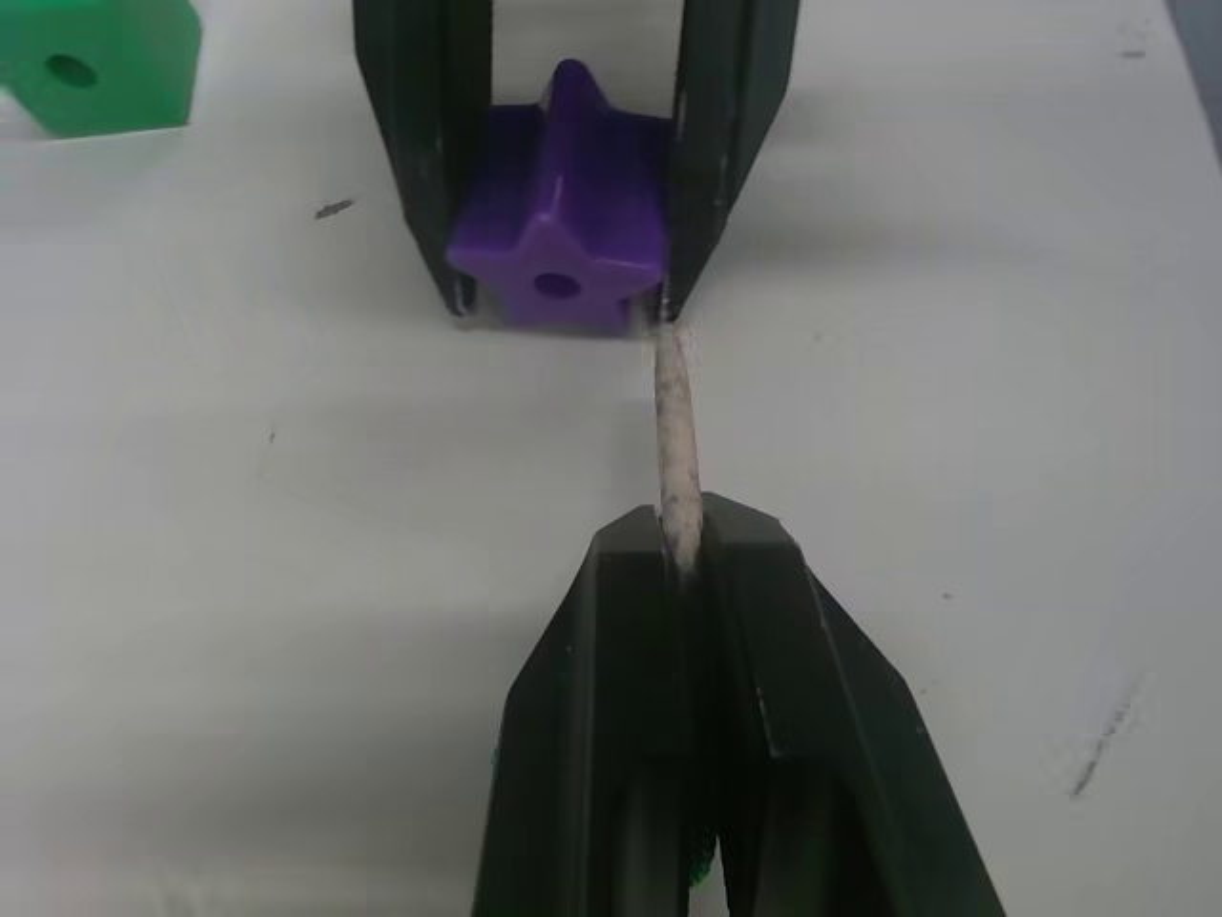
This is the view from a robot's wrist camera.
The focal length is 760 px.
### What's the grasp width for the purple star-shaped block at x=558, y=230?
Approximately 3.1 centimeters.

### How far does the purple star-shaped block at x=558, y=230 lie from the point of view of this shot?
About 10.7 centimeters from the camera.

